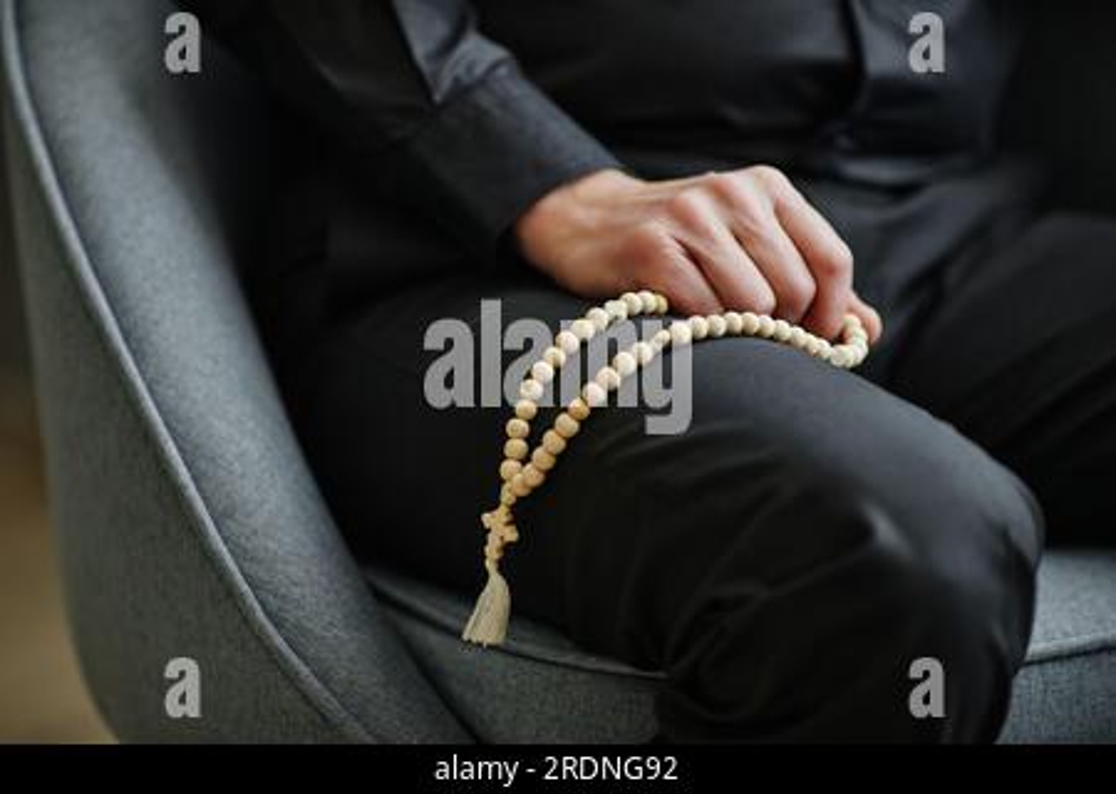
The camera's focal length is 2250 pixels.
Could you estimate how far the beaded strand at pixel column 596, row 395 is from the camera, in cm?

Close to 77.8 centimeters.

wondering how long the tassel at pixel column 489, row 611 is
In cm, please.

Looks like 3.0 centimeters.

Can you tell how far the tassel at pixel column 489, row 611 is from the camera, in cm?

82.2 centimeters, roughly.

